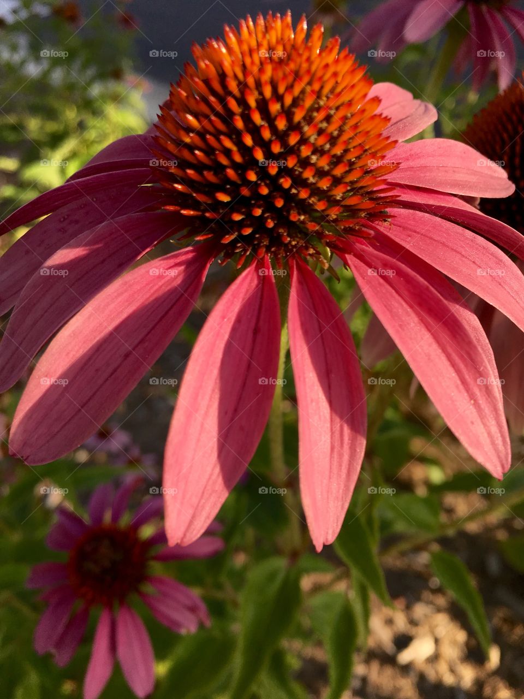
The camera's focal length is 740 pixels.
(1) From this vantage point, how far off is the spiky cone florets at (274, 143)?
Solution: 0.11 meters
(2) Guess how far the drooping pink petal at (326, 404) is from the lens.
Solution: 0.10 meters
(3) what is distance between the drooping pink petal at (326, 404) and point (362, 138)
Solution: 0.04 meters
